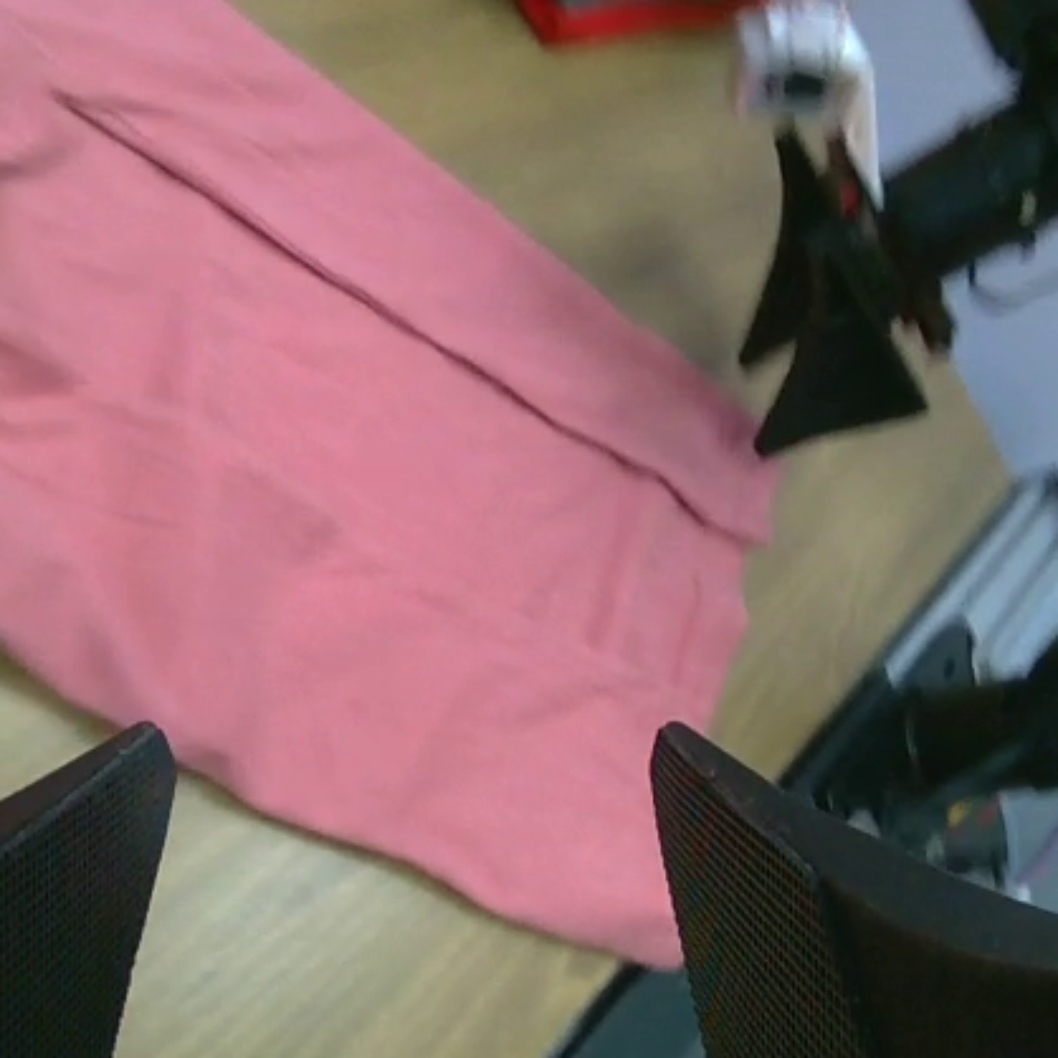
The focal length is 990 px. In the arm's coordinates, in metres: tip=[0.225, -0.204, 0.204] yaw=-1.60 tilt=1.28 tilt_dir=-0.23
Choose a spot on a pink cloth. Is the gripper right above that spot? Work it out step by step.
Pink cloth: at (62, 327)
Where the gripper would land: (84, 860)
Error right in the picture ≈ -0.031 m
Error up in the picture ≈ 0.172 m
Picture right, in the arm's axes = (cos(yaw), sin(yaw)) = (cos(-1.60), sin(-1.60)) = (-0.029, -1.000)
Picture up, in the arm's axes = (-sin(yaw), cos(yaw)) = (1.000, -0.029)
Move = error right × picture right + error up × picture up = -0.031 × (-0.029, -1.000) + 0.172 × (1.000, -0.029) = (0.173, 0.026) m
Goal = tip + move = (0.225, -0.204) + (0.173, 0.026) = (0.398, -0.178) m
Length of the move = √(0.173² + 0.026²) = 0.175 m
Lined up (within 0.02 m)? 0.175 ≥ 0.02, so no
